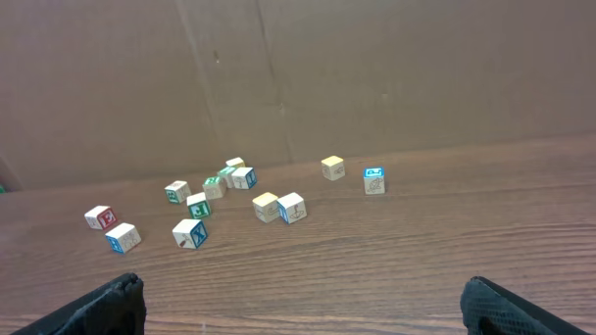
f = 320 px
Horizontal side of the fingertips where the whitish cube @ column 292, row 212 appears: left
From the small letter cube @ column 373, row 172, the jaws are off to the left as seen in the photo.
